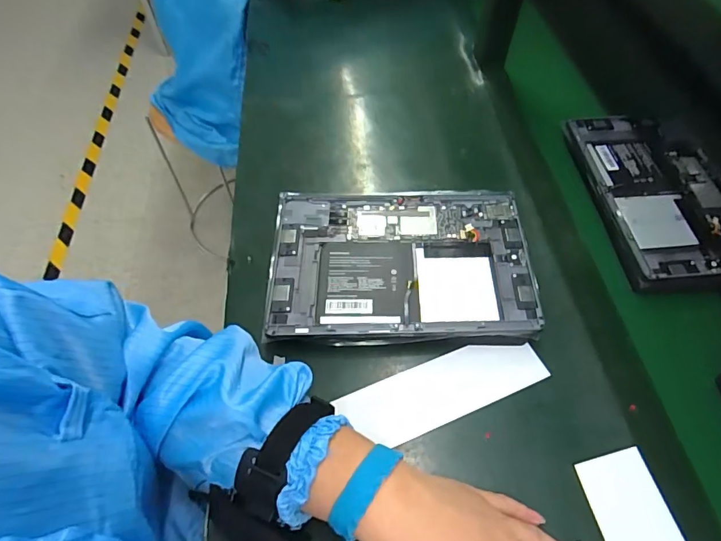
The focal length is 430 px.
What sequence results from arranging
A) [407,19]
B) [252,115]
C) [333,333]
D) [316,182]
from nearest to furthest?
[333,333] < [316,182] < [252,115] < [407,19]

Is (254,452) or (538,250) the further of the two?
(538,250)

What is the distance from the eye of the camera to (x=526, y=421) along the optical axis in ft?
1.193

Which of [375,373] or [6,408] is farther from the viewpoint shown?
[375,373]

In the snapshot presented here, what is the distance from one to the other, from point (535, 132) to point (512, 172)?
0.094 m

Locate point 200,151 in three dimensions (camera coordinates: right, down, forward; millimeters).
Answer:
(-365, -277, 1048)

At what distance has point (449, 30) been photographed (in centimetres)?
71.0

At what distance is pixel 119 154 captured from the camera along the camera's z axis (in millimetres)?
1669

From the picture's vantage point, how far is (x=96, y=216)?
1488 millimetres

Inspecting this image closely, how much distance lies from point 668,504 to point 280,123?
613 millimetres

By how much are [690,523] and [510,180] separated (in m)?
0.384

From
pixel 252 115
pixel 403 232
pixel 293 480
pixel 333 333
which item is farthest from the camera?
pixel 252 115

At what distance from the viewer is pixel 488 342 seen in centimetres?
40.4

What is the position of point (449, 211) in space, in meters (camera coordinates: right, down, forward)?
(0.100, -0.066, 0.470)

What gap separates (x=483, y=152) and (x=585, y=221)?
0.513 ft

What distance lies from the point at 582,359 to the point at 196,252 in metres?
1.220

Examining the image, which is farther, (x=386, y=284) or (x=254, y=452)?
(x=386, y=284)

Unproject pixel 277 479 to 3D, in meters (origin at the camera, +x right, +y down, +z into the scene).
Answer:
(-0.052, 0.133, 0.283)

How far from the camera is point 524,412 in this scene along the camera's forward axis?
0.367 metres

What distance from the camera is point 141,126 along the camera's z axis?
70.84 inches

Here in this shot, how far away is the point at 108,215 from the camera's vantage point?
4.875 feet

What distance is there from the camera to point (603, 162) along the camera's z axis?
1.678 ft

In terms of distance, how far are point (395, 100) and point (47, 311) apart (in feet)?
1.638
